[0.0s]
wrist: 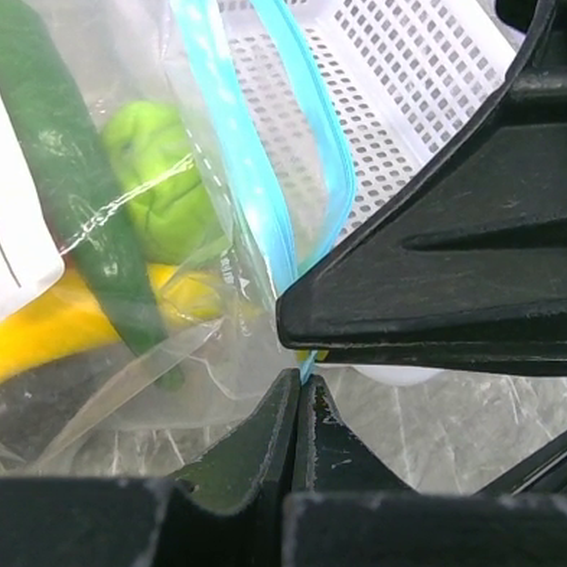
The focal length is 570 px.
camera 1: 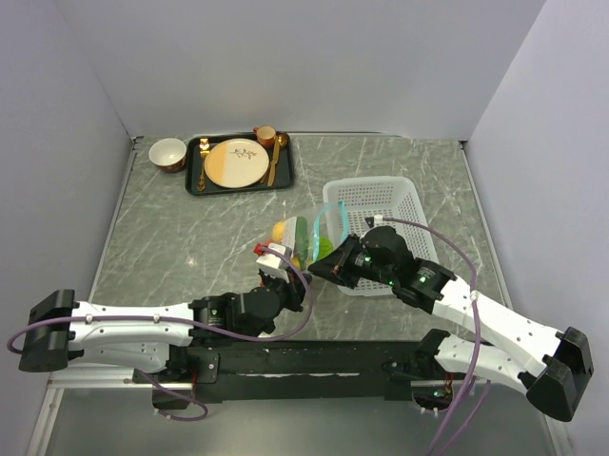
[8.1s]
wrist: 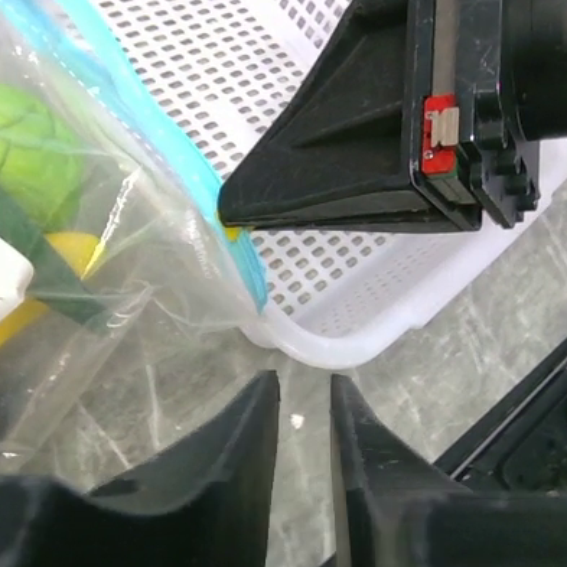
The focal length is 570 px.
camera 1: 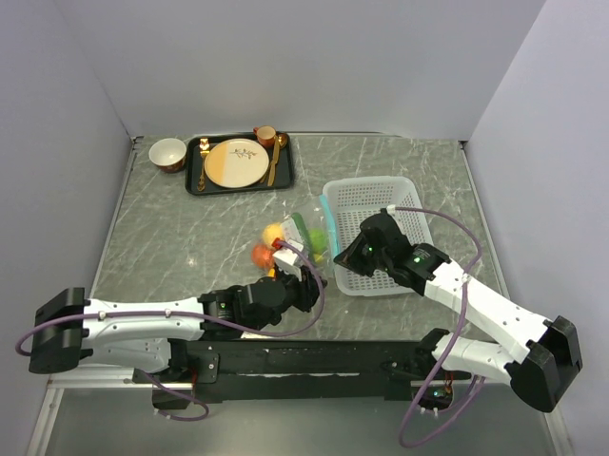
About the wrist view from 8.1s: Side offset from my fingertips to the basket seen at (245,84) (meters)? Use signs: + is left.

0.057

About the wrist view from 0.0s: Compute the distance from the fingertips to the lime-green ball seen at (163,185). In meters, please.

0.067

